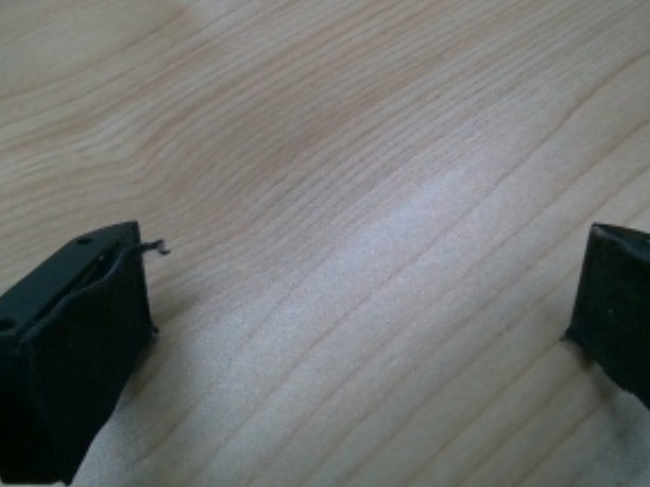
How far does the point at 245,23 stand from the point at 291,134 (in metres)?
0.041

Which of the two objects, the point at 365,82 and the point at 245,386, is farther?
the point at 365,82

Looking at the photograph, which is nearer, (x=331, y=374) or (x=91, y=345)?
(x=91, y=345)

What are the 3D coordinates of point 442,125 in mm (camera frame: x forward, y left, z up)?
(121, -29, 29)

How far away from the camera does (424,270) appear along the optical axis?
0.104 metres

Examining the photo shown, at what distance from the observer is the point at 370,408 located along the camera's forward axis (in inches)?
3.63

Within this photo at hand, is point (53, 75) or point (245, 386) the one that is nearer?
point (245, 386)

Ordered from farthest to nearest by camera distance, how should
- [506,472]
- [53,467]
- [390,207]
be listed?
[390,207] → [506,472] → [53,467]

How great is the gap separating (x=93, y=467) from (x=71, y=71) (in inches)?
3.85

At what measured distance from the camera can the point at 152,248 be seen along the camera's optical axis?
0.099m

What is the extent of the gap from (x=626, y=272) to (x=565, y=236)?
3.4 centimetres

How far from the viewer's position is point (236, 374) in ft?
0.309

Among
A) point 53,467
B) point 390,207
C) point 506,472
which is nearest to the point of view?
point 53,467

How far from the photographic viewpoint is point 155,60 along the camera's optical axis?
5.07 inches

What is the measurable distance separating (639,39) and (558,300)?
0.084 metres

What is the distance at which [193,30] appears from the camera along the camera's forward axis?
0.134 m

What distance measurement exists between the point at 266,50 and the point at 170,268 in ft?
0.215

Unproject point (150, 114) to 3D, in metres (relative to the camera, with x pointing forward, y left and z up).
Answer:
(0.121, 0.044, 0.032)

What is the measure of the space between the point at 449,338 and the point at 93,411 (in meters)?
0.065

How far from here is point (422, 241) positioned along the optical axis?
10.7cm

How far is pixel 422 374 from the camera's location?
0.311ft

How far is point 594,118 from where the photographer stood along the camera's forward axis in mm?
123

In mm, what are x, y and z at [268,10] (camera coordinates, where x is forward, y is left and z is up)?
(138, 16, 66)
